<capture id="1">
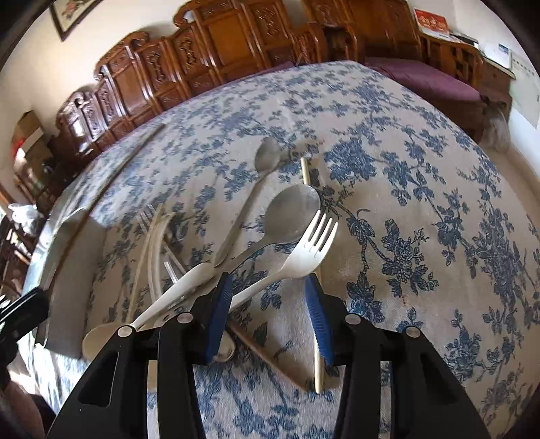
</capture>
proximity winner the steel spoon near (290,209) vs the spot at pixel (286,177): The steel spoon near (290,209).
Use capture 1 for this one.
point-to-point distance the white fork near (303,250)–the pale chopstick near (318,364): 7.5 cm.
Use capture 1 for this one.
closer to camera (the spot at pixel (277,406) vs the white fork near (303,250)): The spot at pixel (277,406).
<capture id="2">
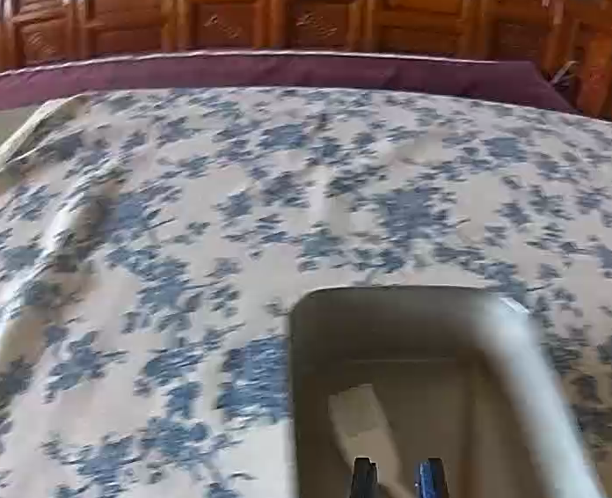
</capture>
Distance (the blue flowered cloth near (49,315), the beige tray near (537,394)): 29.9 cm.
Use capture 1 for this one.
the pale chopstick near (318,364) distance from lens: 9.7 cm.
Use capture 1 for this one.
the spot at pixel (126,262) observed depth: 19.3 cm.
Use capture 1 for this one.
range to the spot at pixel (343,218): 15.0 cm.
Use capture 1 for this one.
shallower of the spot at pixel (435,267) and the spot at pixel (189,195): The spot at pixel (435,267).
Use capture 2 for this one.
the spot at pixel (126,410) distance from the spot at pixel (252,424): 7.1 cm.
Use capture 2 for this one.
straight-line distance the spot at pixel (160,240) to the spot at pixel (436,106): 38.8 cm.
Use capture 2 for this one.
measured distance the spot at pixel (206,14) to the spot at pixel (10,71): 52.7 cm.
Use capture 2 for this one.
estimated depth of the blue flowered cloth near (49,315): 32.9 cm.
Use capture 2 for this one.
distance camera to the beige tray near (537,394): 23.5 cm.
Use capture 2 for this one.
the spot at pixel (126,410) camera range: 27.1 cm.
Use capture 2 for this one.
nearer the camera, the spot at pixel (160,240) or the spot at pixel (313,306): The spot at pixel (313,306).
